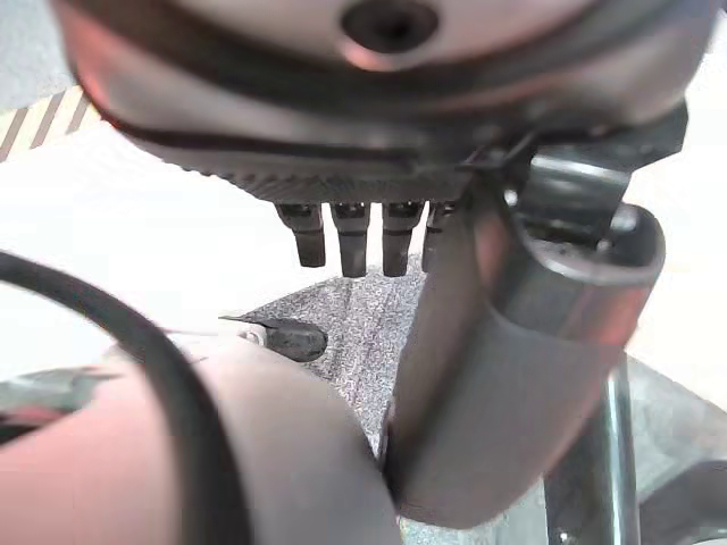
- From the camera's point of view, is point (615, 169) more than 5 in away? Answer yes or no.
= No.
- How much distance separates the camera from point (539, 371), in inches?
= 2.4
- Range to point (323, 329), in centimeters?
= 55.8
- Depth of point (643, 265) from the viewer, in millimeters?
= 54
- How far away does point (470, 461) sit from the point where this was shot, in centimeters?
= 7.7
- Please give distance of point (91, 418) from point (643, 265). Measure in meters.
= 0.114
